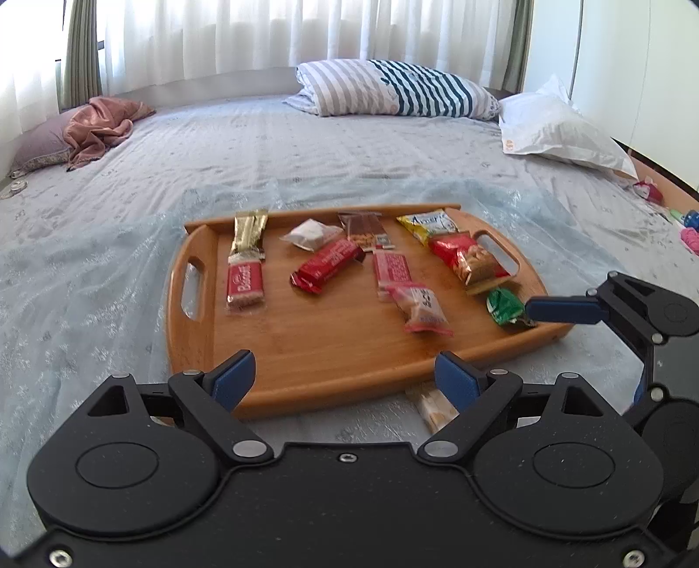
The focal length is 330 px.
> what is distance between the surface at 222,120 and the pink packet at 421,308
98.4 cm.
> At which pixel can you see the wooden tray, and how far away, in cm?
305,349, 25.2 cm
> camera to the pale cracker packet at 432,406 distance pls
21.0 cm.
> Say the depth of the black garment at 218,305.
Not in frame.
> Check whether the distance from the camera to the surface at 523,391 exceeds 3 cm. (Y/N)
Y.
